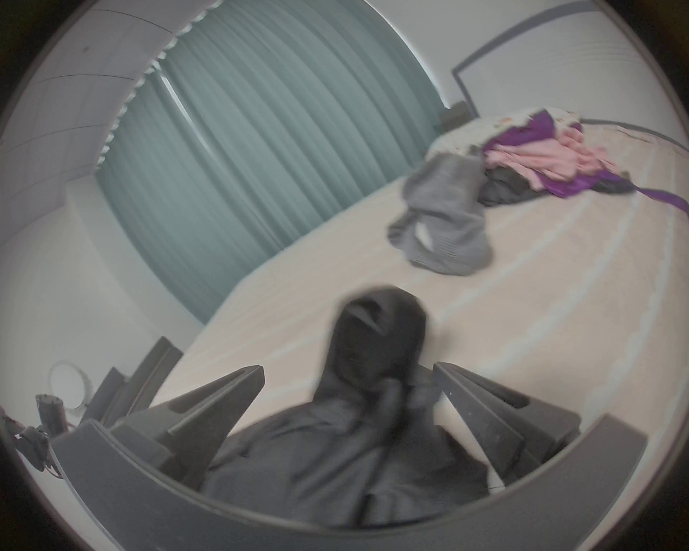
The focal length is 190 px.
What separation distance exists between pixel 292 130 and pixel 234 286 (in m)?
1.495

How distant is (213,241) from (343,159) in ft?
4.378

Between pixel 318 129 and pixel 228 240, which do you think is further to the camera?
pixel 228 240

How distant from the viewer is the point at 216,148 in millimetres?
1100

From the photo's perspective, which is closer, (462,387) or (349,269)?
(462,387)

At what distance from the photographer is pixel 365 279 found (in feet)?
1.056

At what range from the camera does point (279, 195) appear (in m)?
1.316

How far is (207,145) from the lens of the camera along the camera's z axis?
1.078 meters

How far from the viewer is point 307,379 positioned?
210 mm

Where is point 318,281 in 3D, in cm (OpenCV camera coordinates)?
(-5.9, 1.2, 43.5)

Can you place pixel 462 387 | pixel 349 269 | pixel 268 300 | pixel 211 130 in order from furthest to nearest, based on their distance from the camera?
1. pixel 211 130
2. pixel 268 300
3. pixel 349 269
4. pixel 462 387

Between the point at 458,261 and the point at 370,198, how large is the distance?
34.81 inches

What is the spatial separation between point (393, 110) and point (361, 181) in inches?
23.66

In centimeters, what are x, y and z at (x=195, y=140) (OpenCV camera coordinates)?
(-121.1, -111.0, 104.1)

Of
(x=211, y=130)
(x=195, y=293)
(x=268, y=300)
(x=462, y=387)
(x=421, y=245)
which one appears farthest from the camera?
(x=195, y=293)

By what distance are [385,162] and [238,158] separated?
1117mm

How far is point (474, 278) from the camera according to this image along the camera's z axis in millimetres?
186

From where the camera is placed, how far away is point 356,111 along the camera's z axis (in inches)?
40.51

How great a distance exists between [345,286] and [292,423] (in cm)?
23.7

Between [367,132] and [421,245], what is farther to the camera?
[367,132]

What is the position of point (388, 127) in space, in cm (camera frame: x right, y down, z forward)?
(31.7, -106.6, 109.6)

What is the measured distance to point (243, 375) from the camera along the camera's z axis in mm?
74

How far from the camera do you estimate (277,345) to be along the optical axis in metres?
0.309
